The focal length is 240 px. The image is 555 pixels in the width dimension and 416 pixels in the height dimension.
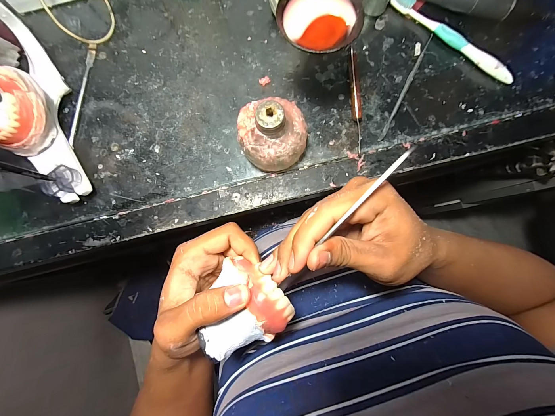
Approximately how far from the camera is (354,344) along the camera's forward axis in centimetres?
21.9

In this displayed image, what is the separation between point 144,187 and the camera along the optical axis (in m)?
0.29

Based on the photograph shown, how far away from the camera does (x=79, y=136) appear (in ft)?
0.98

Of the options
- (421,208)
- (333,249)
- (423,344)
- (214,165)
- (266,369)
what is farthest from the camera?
(421,208)

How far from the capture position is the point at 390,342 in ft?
0.69

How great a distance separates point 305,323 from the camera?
25.1 cm

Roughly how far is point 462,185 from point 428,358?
57.7cm

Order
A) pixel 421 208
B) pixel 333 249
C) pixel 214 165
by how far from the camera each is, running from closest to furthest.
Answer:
pixel 333 249 → pixel 214 165 → pixel 421 208

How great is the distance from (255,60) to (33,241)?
0.35m

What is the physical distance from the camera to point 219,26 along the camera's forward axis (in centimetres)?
31.5

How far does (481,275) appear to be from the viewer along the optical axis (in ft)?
0.78

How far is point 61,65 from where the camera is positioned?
31.2cm

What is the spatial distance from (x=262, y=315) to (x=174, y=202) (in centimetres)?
18.3

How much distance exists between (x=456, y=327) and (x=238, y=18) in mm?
425

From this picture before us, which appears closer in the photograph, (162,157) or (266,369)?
(266,369)

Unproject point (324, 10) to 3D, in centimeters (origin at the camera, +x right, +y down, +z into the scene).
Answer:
(4.1, -17.1, 20.5)

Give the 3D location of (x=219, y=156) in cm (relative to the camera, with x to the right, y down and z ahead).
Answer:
(-7.2, -6.4, 29.6)

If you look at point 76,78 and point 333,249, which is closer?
point 333,249

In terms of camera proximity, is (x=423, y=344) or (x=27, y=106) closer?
(x=423, y=344)

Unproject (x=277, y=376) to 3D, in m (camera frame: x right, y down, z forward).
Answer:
(0.000, 0.154, 0.216)

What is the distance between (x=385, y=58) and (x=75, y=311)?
1.03 m

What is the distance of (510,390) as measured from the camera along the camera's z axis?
160 mm

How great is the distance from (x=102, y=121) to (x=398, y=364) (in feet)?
1.36
